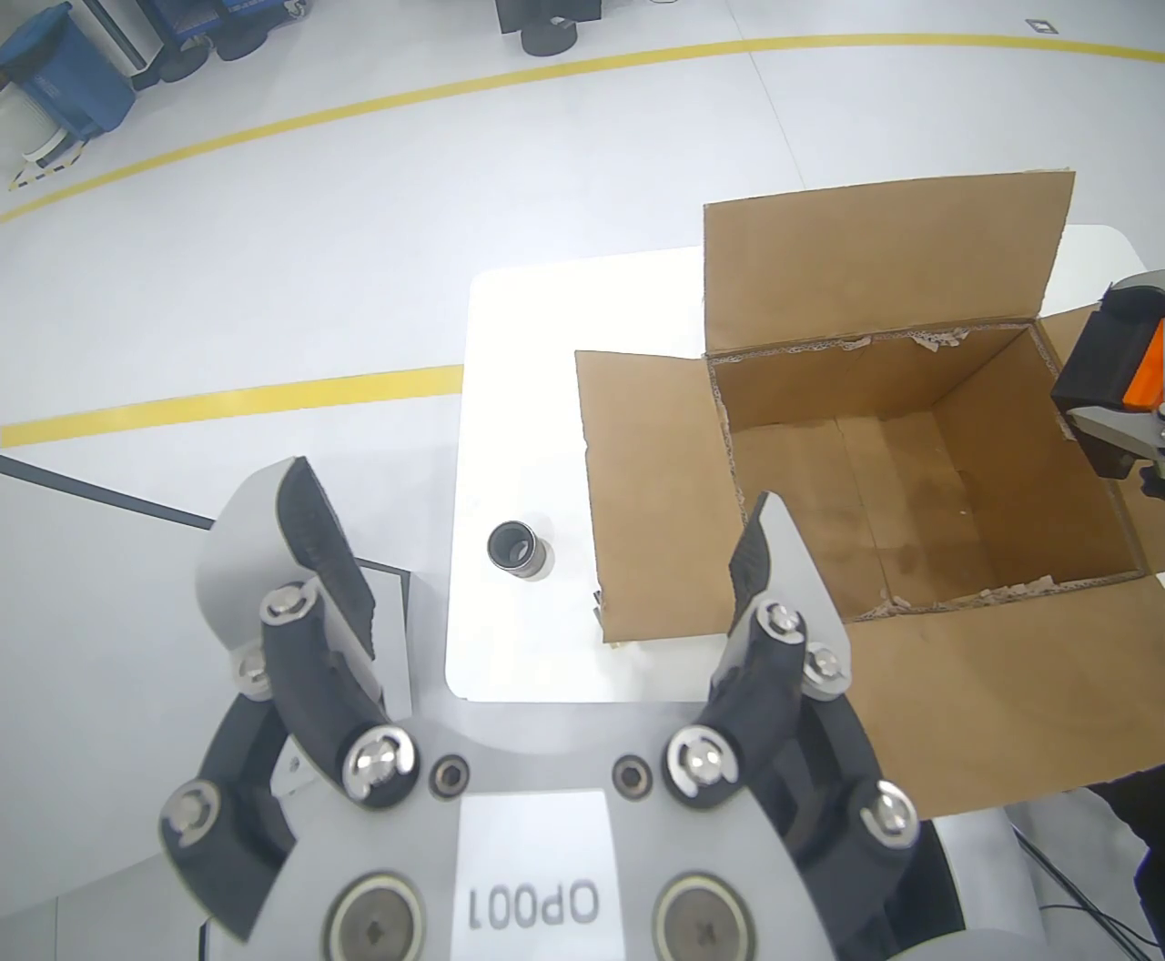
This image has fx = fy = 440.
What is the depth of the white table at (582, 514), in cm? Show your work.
Physical span: about 58.4 cm
Opposite edges: (577, 260), (586, 702)
Apparent span = sqrt((586 - 577)^2 + (702 - 260)^2) = 442 px
Distance from the camera = focal length * physical span / apparent span = 440 * 58.4 / 442 = 58.1 cm
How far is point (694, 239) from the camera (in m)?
1.402
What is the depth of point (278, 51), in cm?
218.7
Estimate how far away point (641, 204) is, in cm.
147.9
